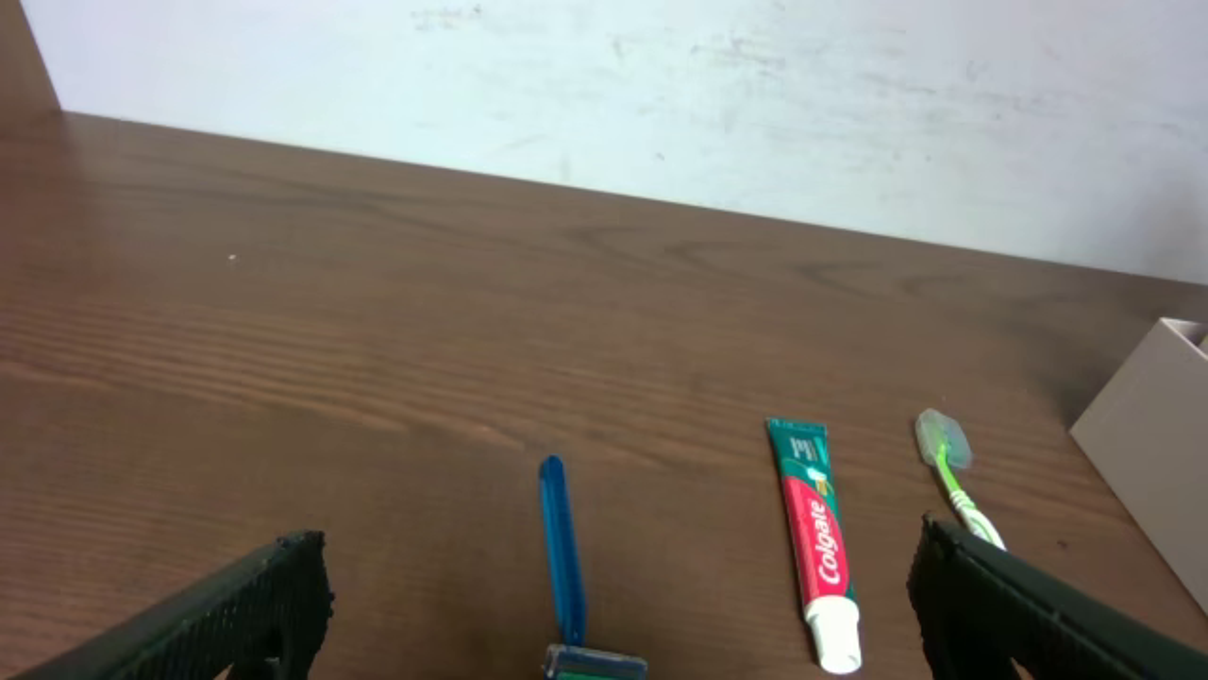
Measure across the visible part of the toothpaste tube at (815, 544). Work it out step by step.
True size: about 2.2 cm
Edges: (795, 549), (841, 540)
Apparent size = sqrt((841 - 795)^2 + (549 - 540)^2) = 47 px
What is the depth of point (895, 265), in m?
0.557
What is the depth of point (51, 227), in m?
0.424
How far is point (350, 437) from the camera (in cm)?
31.2
